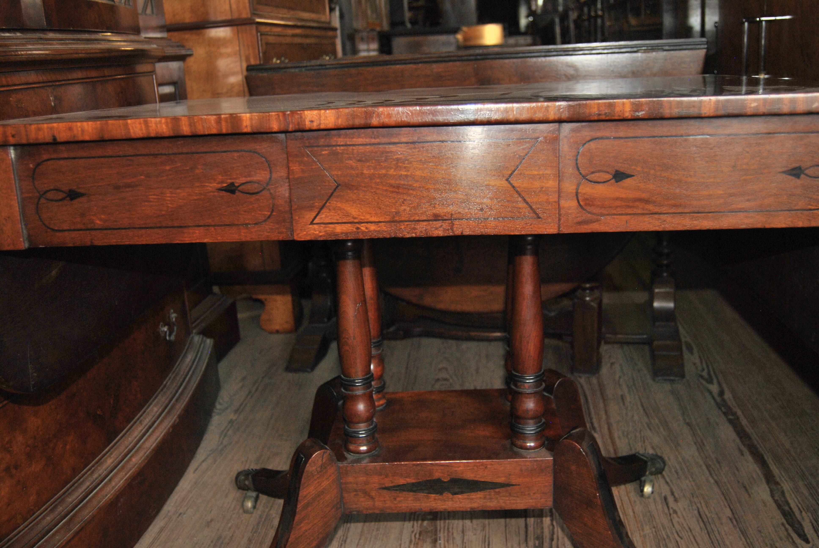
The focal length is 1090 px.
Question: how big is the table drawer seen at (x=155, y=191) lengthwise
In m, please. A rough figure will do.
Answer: 0.3 m.

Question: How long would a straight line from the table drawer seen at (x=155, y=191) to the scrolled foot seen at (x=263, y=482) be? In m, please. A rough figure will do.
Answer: 0.6 m.

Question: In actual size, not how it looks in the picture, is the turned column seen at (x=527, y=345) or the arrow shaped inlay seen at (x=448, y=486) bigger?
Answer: The turned column.

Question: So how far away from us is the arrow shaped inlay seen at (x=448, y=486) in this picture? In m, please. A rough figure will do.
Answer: 1.6 m.

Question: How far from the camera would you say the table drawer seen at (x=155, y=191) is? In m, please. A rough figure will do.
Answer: 1.4 m.

